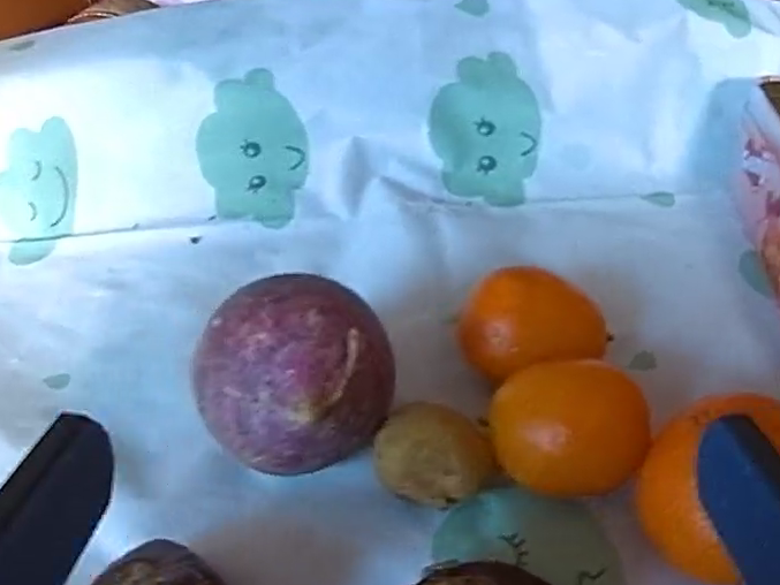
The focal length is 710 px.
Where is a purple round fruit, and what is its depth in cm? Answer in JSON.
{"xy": [292, 372], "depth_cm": 15.1}
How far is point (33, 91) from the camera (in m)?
0.271
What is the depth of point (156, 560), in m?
0.133
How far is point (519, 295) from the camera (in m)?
0.185
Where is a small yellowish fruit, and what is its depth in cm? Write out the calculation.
Location: (430, 453)
Endpoints: (379, 432), (491, 482)
Size in pixels = sqrt((491 - 379)^2 + (482 - 432)^2) = 123 px
Real size ≈ 2.9 cm
Depth = focal length * real size / size in pixels = 710 * 2.9 / 123 = 16.7 cm
